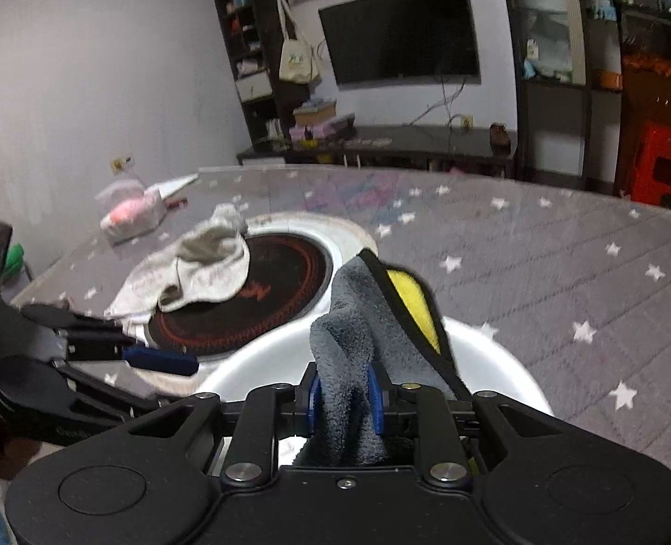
- distance from camera to the tissue pack located at [131, 210], in feet?
- It's about 2.0 ft away.
- Where along the depth axis is point [138, 177], counting from the camera, in feet?
- Point [138, 177] sits about 6.5 ft away.
- From the camera, how far is point [326, 101], in feet?
- Roughly 8.2 ft from the viewpoint.
- Tell me the distance between point [426, 79] and the tissue pack located at [131, 210]. [feet]
- Estimated: 7.0 ft.
- Kindly provide the distance between point [272, 82] and point [415, 88]. [feet]
- approx 3.4 ft
- Does point [415, 88] or point [469, 63] sit farther from the camera?
- Point [415, 88], by depth.
